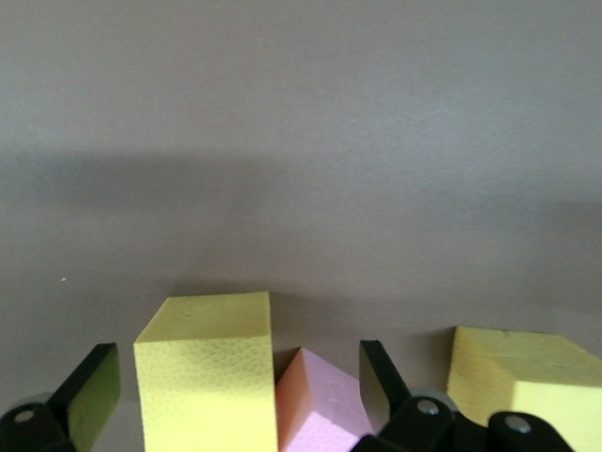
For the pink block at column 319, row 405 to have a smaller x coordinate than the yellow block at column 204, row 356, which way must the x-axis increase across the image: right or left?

left

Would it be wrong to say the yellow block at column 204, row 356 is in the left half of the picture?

no

